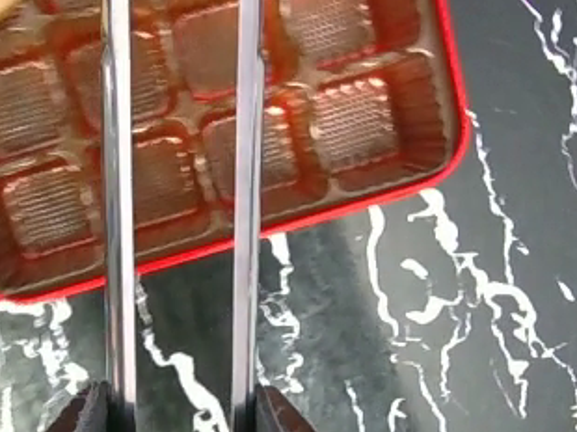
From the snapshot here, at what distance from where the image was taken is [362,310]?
1.068 feet

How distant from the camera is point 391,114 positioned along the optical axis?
1.026 ft

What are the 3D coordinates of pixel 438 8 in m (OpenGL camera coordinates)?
(0.048, 0.068, -0.259)

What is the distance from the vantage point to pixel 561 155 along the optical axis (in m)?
0.332

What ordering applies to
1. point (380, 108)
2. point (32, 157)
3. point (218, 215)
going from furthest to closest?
point (380, 108), point (32, 157), point (218, 215)

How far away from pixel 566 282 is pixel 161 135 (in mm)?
190

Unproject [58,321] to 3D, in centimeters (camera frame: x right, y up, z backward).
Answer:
(-10.0, -4.5, -30.5)

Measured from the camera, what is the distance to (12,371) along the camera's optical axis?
30.3 cm

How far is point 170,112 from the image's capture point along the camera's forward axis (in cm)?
29.8

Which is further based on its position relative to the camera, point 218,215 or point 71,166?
point 71,166

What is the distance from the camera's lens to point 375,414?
332 millimetres

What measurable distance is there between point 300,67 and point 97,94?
87mm

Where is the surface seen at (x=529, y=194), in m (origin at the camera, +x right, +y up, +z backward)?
(0.102, 0.008, -0.332)

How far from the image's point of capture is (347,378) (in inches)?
12.91

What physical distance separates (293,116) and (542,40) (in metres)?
0.111

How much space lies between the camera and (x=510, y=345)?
0.338 m

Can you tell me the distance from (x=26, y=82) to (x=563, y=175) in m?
0.228

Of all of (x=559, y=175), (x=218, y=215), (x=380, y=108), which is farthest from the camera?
(x=559, y=175)

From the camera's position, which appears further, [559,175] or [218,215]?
[559,175]

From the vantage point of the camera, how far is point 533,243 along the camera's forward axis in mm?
335

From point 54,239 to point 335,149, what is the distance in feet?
0.403

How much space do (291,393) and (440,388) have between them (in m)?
0.068

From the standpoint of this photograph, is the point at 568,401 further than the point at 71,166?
Yes
